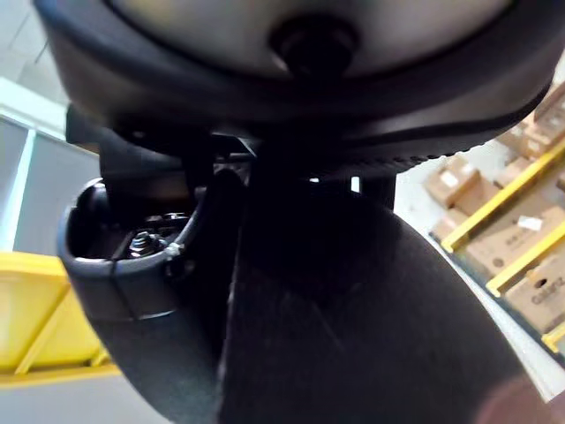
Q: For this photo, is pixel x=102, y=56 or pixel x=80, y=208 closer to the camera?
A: Pixel x=102, y=56.
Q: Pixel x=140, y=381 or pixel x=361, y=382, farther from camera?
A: Pixel x=140, y=381.
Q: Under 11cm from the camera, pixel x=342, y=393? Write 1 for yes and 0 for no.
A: 1
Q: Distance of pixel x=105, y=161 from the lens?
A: 6.8cm.
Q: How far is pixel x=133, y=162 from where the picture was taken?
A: 6.7cm.
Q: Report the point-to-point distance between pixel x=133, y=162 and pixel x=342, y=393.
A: 6.8cm.
